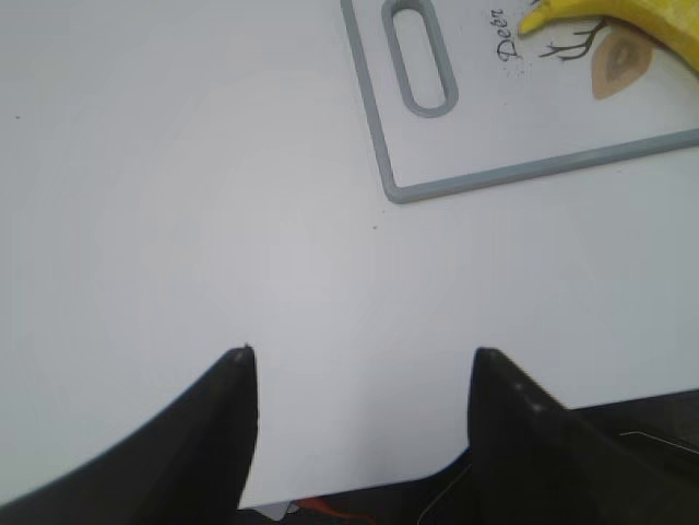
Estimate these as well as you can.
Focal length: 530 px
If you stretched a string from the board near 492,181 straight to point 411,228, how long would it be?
About 6.3 centimeters.
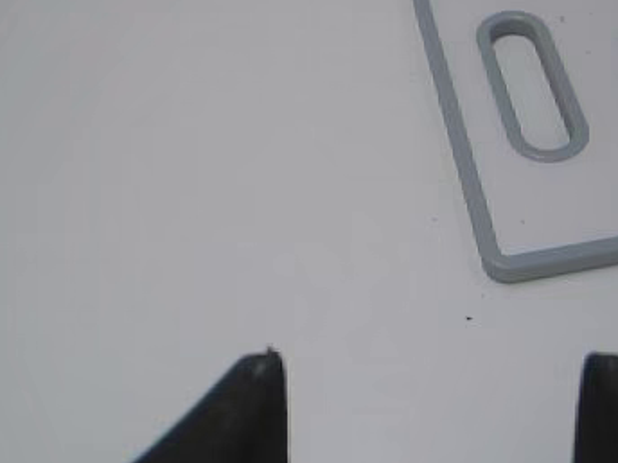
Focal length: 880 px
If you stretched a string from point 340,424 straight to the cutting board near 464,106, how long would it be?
About 17.7 centimeters.
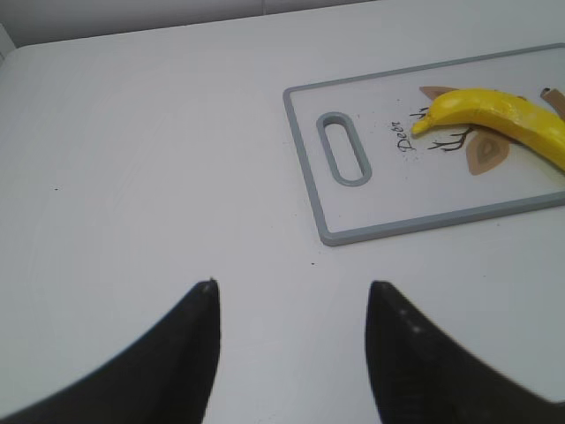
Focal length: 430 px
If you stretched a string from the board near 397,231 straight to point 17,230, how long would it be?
About 36.7 centimeters.
